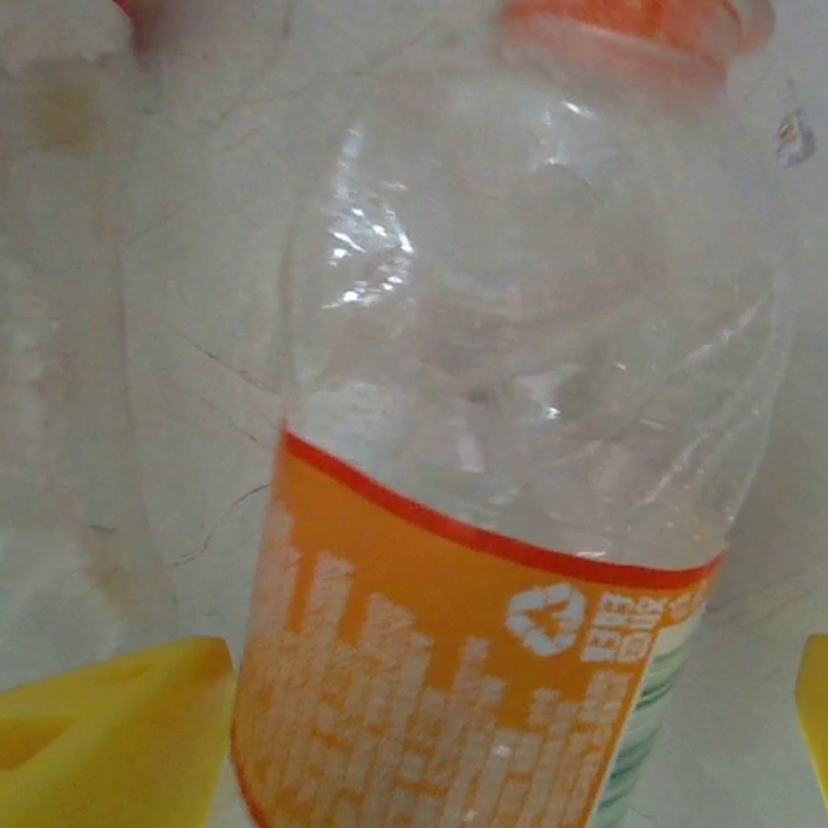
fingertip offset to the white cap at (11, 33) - 8.7 centimetres to the left / 8.1 centimetres up / 6.6 centimetres forward
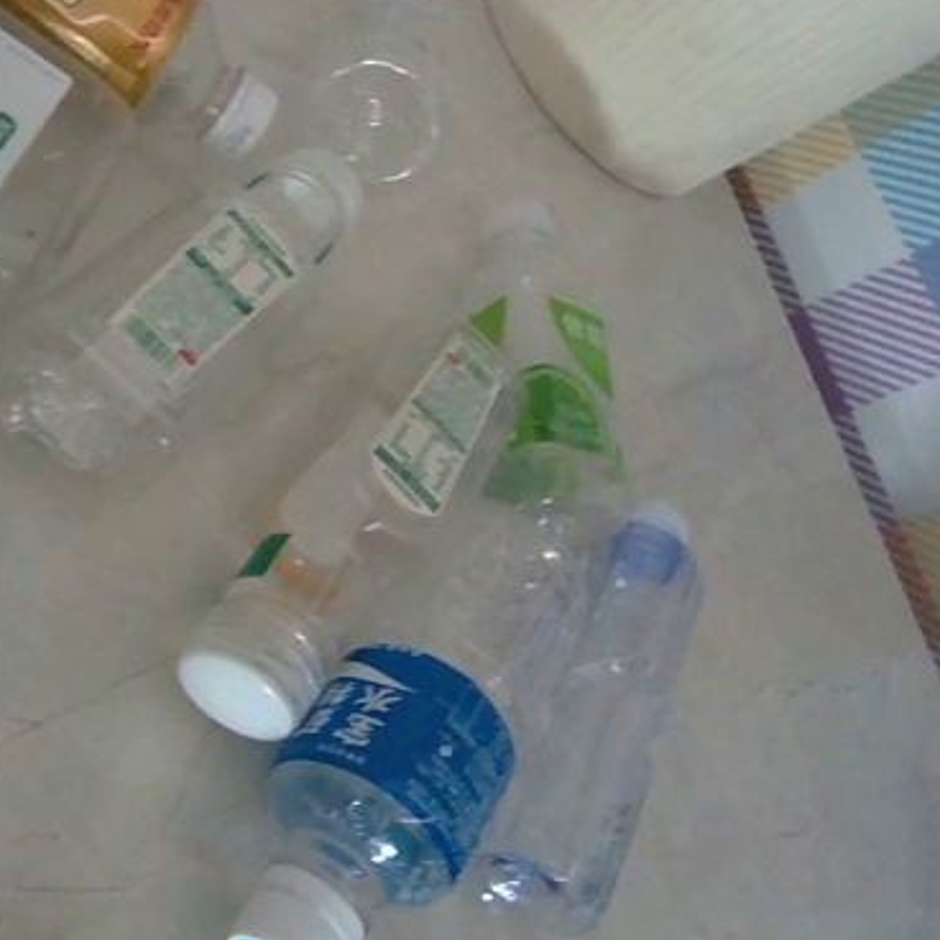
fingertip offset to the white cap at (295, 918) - 3.7 centimetres to the left / 16.9 centimetres down / 9.8 centimetres forward
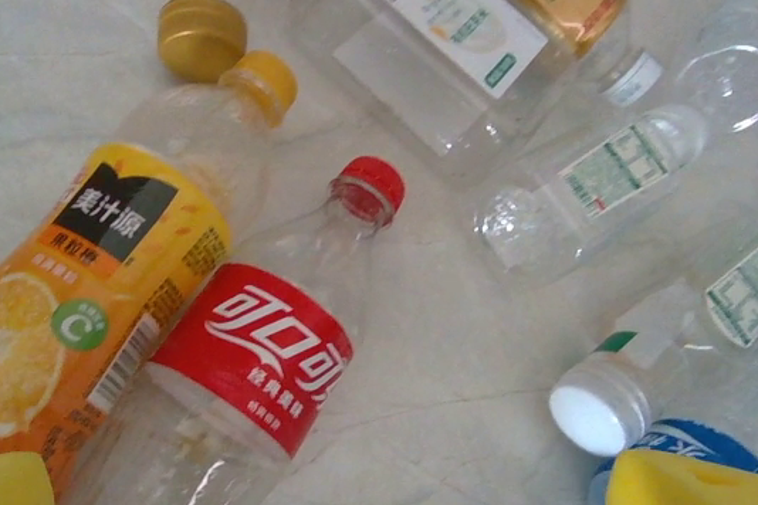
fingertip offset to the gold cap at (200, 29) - 5.3 centimetres to the left / 6.1 centimetres up / 19.0 centimetres forward
